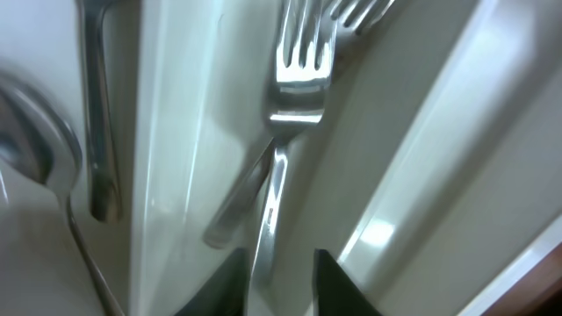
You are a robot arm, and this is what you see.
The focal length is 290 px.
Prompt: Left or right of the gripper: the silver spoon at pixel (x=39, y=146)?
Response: Easy: left.

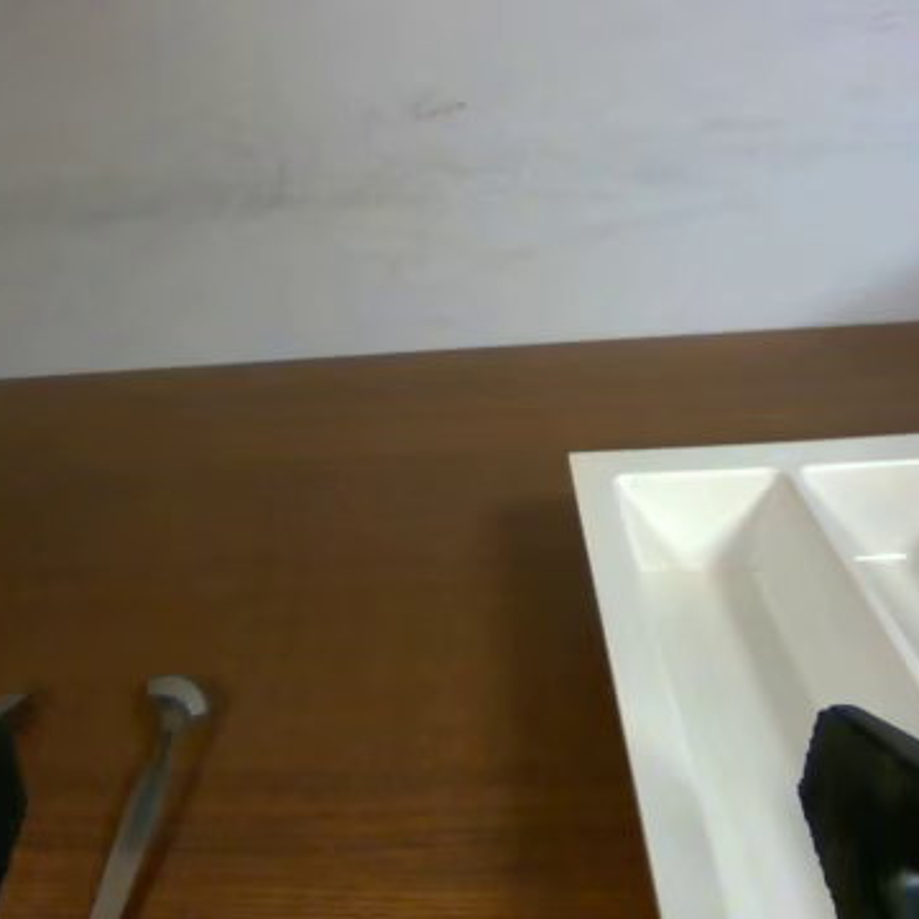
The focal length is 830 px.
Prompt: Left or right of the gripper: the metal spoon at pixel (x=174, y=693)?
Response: Easy: left.

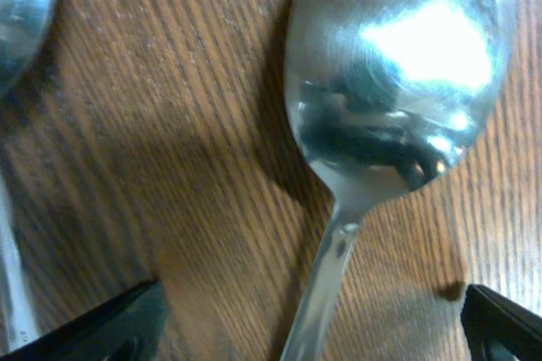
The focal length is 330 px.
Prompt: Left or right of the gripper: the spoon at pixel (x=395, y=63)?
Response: Easy: right.

